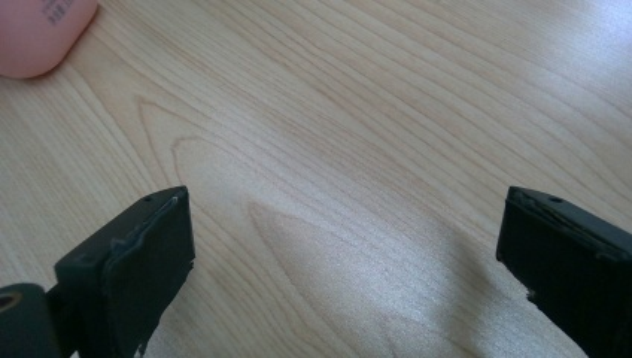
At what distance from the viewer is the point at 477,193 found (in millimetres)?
117

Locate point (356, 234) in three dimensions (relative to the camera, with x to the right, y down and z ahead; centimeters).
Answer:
(1.4, 1.9, 11.1)

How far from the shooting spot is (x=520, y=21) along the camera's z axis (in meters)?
0.159

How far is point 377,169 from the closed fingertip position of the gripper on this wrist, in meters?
0.020

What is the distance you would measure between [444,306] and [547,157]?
0.072 m

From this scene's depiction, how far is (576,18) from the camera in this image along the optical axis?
159 millimetres

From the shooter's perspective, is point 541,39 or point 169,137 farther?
point 541,39

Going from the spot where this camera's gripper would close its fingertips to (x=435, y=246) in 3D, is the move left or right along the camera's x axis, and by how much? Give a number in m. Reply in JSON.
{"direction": "right", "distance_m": 0.032}

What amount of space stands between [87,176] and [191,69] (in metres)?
0.063

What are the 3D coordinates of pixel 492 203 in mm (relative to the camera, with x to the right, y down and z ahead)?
(63, 9, 115)

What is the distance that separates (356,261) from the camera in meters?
0.106

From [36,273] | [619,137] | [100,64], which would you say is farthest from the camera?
[100,64]

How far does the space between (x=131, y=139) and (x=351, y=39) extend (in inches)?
4.21

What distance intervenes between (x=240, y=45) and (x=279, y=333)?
12.6cm

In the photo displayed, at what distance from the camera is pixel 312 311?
0.100 m

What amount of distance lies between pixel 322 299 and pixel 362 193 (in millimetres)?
39

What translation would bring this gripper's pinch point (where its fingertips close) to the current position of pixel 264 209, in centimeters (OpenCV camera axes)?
(-2.7, 0.4, 0.3)

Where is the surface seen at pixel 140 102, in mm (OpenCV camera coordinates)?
(-75, -33, 139)

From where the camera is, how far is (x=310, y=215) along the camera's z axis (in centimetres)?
11.4

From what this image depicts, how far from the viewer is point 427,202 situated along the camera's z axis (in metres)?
0.116

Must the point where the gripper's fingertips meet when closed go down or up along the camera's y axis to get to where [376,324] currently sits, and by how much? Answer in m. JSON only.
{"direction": "down", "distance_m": 0.038}

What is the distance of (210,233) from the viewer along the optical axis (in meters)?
0.112

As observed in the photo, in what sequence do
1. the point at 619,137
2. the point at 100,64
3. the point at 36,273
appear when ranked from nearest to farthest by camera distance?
1. the point at 36,273
2. the point at 619,137
3. the point at 100,64

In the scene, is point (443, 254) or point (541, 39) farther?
point (541, 39)

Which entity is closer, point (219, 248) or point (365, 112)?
point (219, 248)

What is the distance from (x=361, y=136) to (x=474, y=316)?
0.240 feet

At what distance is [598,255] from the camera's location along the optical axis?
6.0 centimetres
